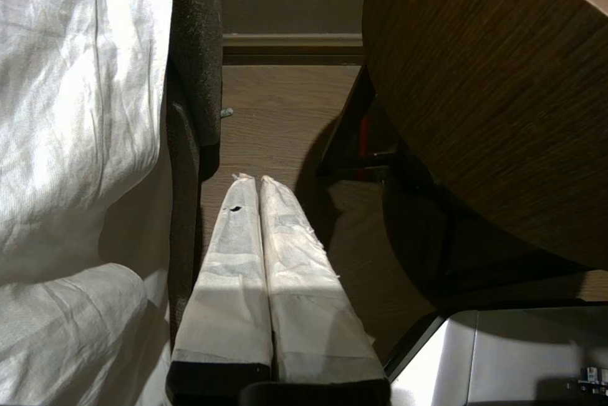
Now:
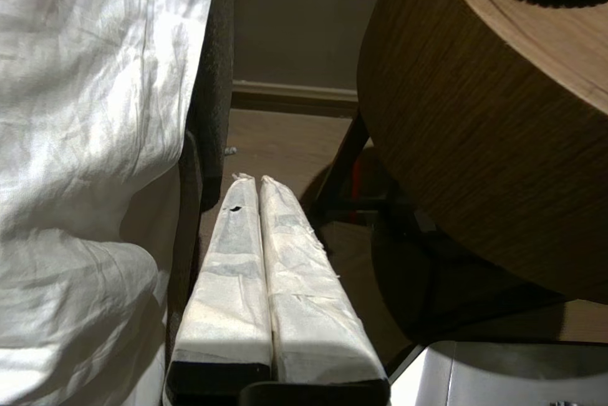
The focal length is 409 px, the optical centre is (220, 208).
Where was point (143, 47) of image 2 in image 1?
[96, 32]
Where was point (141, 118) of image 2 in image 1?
[100, 126]
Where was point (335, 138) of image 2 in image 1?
[341, 90]
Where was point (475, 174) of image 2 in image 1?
[512, 150]
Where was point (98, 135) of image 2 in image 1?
[44, 162]
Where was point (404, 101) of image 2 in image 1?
[422, 63]
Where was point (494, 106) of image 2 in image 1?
[544, 70]
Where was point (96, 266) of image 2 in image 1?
[64, 316]
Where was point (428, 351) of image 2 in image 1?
[448, 323]
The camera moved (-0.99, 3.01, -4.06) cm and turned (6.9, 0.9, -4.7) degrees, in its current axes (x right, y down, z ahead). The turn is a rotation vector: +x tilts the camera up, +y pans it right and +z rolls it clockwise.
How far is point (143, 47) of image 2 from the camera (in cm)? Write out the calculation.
Match in image 1: (96, 32)
Lens distortion: small
With the camera's turn undone = (96, 32) rotated by (-6.9, -0.9, 4.7) degrees = (107, 78)
Disparity in x = 107 - 143 = -36 px
Pixels from centre = 107 - 220 = -113 px
Depth = (focal length · move right - pixels from centre · move ahead) / disparity = (409 · (-0.99) - (-113) · (-4.06)) / (-36) = (-404.91 - 458.78) / (-36) = -863.69 / (-36) = 24.0 cm
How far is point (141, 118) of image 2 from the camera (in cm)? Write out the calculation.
Match in image 1: (100, 126)
Lens distortion: small
With the camera's turn undone = (100, 126) rotated by (-6.9, -0.9, 4.7) degrees = (100, 166)
Disparity in y = 166 - 118 = 48 px
Pixels from centre = 166 - 208 = -42 px
Depth = (focal length · move down - pixels from centre · move ahead) / disparity = (409 · 3.01 - (-42) · (-4.06)) / 48 = (1231.09 - 170.52) / 48 = 1060.57 / 48 = 22.1 cm
